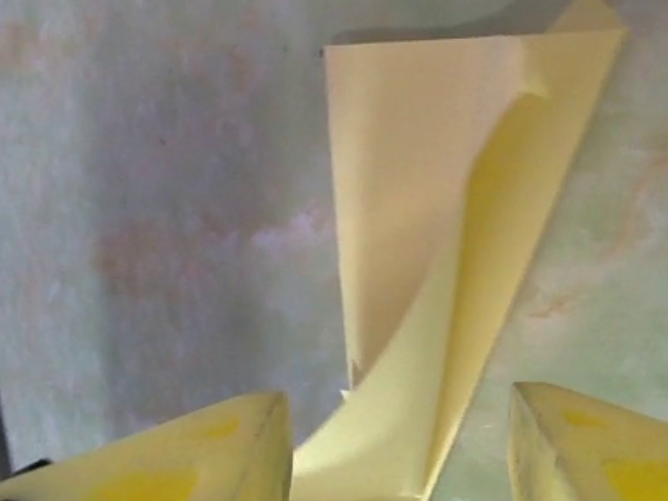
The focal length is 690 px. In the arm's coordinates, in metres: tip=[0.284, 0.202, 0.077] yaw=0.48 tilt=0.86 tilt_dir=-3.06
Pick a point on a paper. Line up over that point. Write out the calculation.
Paper: at (456, 134)
Spot straight below the gripper: (632, 297)
Offset right in the image ≈ -0.044 m
Offset up in the image ≈ 0.031 m
Image right, in the arm's axes = (cos(yaw), sin(yaw)) = (cos(0.48), sin(0.48)) = (0.887, 0.462)
Image up, in the arm's axes = (-sin(yaw), cos(yaw)) = (-0.462, 0.887)
Move = offset right × image right + offset up × image up = -0.044 × (0.887, 0.462) + 0.031 × (-0.462, 0.887) = (-0.053, 0.007) m
New position = tip + move = (0.284, 0.202) + (-0.053, 0.007) = (0.231, 0.209) m
Distance to move = √((-0.053)² + 0.007²) = 0.053 m
Lined up already (within 0.02 m)? 0.053 ≥ 0.02, so no
